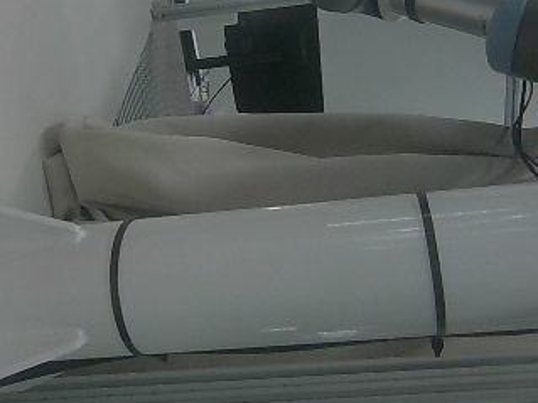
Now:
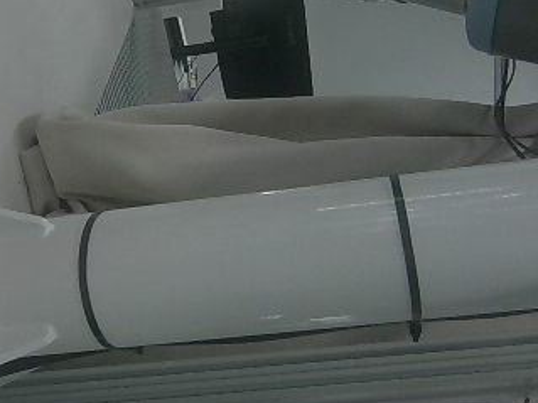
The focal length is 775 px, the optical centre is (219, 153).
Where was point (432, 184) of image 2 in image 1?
[459, 202]
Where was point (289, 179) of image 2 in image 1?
[308, 194]
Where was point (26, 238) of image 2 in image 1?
[58, 244]
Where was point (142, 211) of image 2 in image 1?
[172, 221]
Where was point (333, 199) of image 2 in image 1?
[361, 214]
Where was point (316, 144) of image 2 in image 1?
[335, 159]
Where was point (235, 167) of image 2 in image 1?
[255, 180]
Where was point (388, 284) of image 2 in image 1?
[414, 298]
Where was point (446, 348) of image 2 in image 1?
[465, 364]
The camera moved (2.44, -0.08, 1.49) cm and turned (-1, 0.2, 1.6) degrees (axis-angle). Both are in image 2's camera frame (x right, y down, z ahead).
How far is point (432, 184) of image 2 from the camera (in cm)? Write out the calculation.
In image 1: (459, 202)
Lens distortion: small
With the camera's turn undone = (459, 202) rotated by (1, -0.2, -1.6) degrees = (457, 182)
Disparity in x = 457 - 432 = 25 px
Pixels from centre = 457 - 219 = 238 px
Depth = (focal length × move right - pixels from centre × move ahead) / disparity = (775 × 2.44 - 238 × 1.49) / 25 = (1891 - 354.62) / 25 = 1536.38 / 25 = 61.5 cm
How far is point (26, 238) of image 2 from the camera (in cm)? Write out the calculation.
In image 1: (58, 244)
Lens distortion: small
With the camera's turn undone = (58, 244) rotated by (1, -0.2, -1.6) degrees = (58, 235)
Disparity in x = 58 - 26 = 32 px
Pixels from centre = 58 - 219 = -161 px
Depth = (focal length × move right - pixels from centre × move ahead) / disparity = (775 × 2.44 - (-161) × 1.49) / 32 = (1891 - (-239.89)) / 32 = 2130.89 / 32 = 66.6 cm
